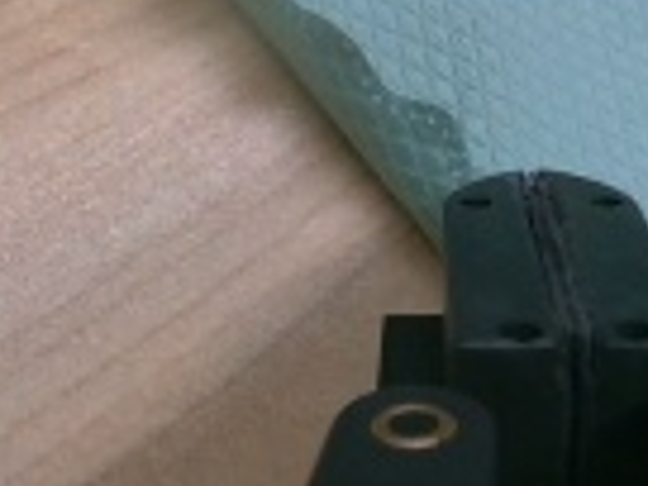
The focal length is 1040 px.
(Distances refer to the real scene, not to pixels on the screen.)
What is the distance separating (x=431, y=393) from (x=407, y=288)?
4.0 cm

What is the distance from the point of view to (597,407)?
75mm

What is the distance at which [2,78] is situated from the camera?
12.0cm

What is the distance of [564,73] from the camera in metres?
0.116

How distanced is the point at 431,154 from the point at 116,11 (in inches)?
1.79

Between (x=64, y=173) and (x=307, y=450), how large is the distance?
4.0 centimetres

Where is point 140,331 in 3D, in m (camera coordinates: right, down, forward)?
(-0.019, 0.009, 0.111)

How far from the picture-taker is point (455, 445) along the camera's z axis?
0.068m

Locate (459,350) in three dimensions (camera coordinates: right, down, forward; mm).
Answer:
(10, 8, 75)

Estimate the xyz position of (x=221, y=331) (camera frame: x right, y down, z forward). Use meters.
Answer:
(-0.010, 0.009, 0.111)

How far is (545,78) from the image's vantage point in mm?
114

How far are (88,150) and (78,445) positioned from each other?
0.107ft

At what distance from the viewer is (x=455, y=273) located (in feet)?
0.272

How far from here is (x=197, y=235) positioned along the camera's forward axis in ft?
0.377

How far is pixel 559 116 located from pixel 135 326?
0.050 metres

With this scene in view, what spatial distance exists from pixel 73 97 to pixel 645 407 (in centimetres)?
7.4

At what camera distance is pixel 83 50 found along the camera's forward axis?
12.2cm

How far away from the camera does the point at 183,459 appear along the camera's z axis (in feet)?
0.348
